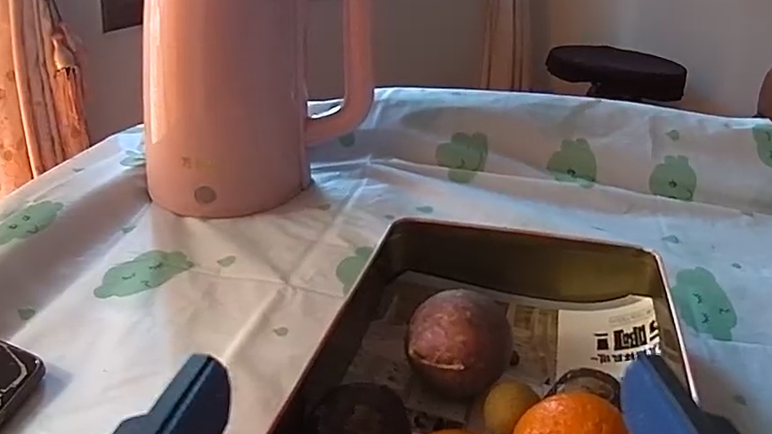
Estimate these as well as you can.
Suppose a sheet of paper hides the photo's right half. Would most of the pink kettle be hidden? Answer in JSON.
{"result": "no"}

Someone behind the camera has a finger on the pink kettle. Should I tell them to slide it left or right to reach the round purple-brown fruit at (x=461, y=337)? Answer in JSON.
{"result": "right"}

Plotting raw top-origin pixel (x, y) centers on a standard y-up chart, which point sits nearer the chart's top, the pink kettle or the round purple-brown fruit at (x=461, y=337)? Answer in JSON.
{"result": "the round purple-brown fruit"}

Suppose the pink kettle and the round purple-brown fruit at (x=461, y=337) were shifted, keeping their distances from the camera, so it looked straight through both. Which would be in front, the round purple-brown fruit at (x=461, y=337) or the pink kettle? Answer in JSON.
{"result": "the round purple-brown fruit"}

